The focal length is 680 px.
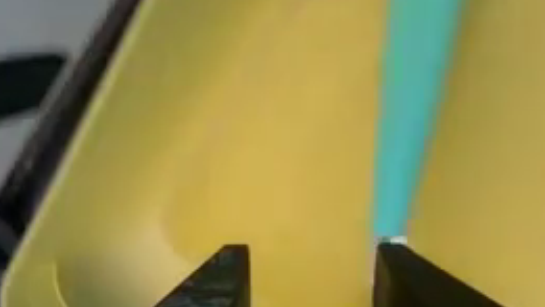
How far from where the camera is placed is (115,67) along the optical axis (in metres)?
0.152

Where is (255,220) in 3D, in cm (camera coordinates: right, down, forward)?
(-0.6, 2.1, 21.5)

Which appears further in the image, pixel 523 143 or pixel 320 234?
pixel 320 234

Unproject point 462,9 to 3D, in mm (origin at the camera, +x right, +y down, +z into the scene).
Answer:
(50, -38, 180)

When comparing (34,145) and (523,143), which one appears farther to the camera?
(34,145)

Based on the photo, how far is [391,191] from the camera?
0.615 feet

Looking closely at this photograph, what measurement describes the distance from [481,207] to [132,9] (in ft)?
0.387

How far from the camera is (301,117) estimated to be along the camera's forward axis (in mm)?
202

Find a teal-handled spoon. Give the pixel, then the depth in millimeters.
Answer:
[429,15], 175 millimeters

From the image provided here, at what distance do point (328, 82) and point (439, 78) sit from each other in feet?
0.107

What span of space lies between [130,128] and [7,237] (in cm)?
8.5

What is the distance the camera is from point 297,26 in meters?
0.195

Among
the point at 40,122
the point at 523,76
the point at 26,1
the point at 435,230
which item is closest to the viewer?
the point at 523,76

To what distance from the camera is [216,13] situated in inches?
7.25

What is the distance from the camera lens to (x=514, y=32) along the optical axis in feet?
0.584

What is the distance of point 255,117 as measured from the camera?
206 millimetres

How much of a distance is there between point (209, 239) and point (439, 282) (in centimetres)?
14.1

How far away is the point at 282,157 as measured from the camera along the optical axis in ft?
0.680
